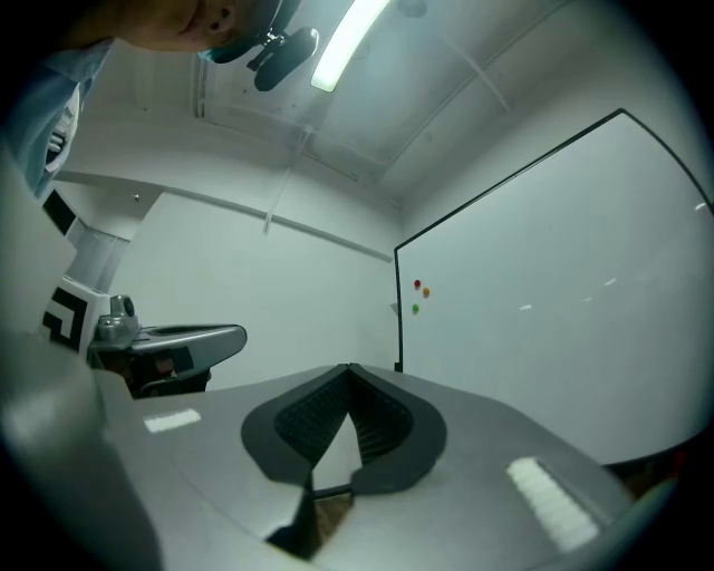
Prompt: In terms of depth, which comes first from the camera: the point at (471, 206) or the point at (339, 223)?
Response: point at (471, 206)

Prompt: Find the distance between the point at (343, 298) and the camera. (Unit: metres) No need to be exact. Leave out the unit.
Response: 1.35

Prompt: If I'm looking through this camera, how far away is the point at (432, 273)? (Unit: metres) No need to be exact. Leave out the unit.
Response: 0.64

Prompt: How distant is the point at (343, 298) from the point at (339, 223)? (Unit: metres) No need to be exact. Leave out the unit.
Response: 0.71

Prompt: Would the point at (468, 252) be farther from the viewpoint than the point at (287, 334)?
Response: No

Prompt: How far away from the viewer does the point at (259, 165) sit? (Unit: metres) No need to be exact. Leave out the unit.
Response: 1.30

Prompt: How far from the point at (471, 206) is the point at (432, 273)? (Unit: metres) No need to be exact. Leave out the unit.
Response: 0.31

